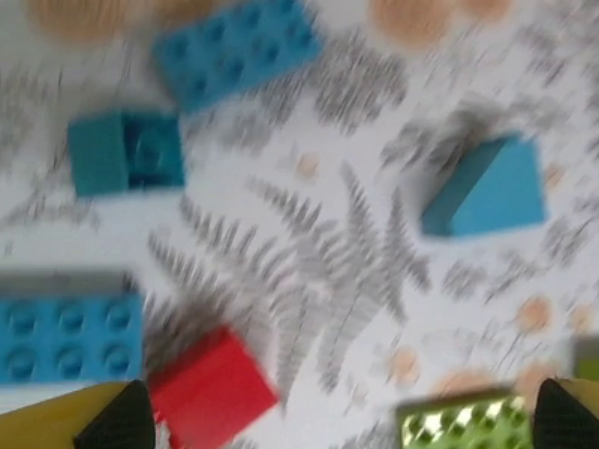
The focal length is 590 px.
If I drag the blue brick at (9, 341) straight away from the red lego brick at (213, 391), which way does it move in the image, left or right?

Left.

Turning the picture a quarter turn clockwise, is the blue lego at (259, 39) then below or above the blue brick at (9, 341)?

Below.

